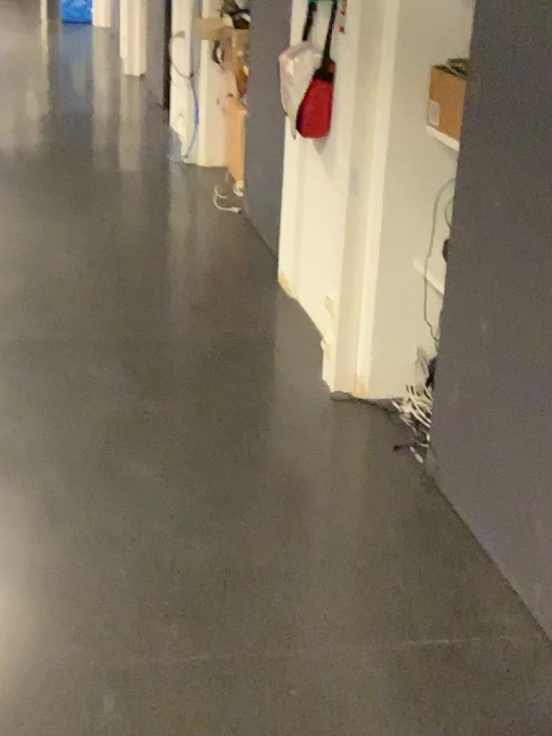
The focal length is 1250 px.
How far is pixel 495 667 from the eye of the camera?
2.59m

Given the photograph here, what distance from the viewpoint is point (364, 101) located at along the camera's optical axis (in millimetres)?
3731

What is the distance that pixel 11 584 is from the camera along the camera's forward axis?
9.08ft

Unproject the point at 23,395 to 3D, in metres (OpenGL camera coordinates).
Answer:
(-0.76, -0.08, -3.72)

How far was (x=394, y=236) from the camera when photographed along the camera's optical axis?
3667 millimetres

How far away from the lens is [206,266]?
4.94 m

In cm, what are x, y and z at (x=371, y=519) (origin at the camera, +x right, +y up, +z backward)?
(24, -38, -316)

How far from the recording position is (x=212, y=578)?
9.37 ft

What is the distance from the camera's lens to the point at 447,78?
10.3ft

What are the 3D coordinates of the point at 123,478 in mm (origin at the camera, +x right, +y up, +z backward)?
(-401, -290, -3285)

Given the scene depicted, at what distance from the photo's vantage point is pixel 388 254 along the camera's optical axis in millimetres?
3696

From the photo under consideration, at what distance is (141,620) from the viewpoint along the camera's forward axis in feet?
8.80

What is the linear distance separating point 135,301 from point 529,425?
2117 mm
